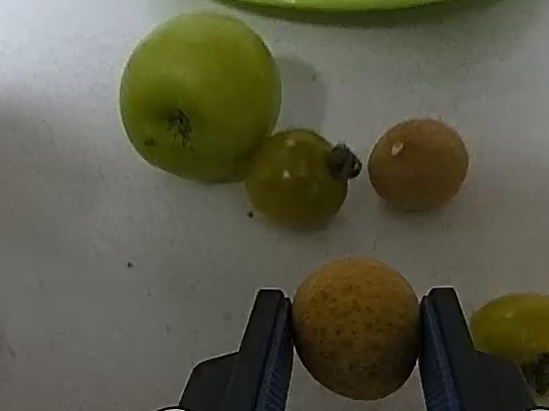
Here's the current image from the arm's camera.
If the speckled yellow-brown round fruit at (354, 318) were perfectly sharp in this shot, would any blur on the brown speckled fruit at (421, 159) come from it being behind the focus or in front of the focus?
a. behind the focus b. in front of the focus

a

With one ping from a sonar on the camera, would it pick up the echo off the brown speckled fruit at (421, 159) before the one off the speckled yellow-brown round fruit at (354, 318)?
a. yes b. no

b

